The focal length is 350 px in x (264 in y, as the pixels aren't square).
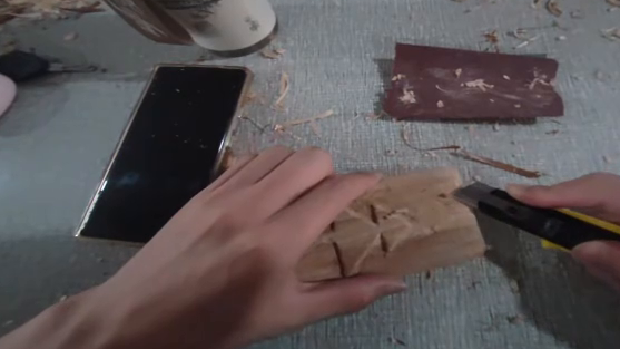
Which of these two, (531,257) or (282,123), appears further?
(282,123)

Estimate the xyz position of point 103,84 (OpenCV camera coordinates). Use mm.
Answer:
(-159, -95, 294)

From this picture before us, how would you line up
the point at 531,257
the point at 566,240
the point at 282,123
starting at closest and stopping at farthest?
the point at 566,240, the point at 531,257, the point at 282,123

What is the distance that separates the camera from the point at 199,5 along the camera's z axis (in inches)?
7.91

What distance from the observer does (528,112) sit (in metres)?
0.20

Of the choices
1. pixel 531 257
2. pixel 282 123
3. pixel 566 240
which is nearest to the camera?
pixel 566 240

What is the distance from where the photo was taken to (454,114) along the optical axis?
0.21 meters

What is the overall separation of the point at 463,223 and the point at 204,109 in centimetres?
19.4

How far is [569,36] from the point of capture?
211 mm

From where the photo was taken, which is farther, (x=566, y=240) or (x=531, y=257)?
(x=531, y=257)

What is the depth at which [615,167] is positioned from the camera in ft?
0.62

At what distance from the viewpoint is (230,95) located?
0.25 meters

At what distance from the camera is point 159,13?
202 mm

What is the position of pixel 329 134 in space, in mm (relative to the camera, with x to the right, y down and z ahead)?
(14, -37, 240)

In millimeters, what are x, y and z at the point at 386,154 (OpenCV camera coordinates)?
(50, -18, 227)

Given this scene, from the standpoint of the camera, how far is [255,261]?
0.531 feet

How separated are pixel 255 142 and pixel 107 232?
0.369 ft

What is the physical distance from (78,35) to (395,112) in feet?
0.94

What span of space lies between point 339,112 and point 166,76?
0.443 feet

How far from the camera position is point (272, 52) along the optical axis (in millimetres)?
265

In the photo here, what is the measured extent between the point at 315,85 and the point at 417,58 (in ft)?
0.26

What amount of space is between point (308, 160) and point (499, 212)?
0.11m
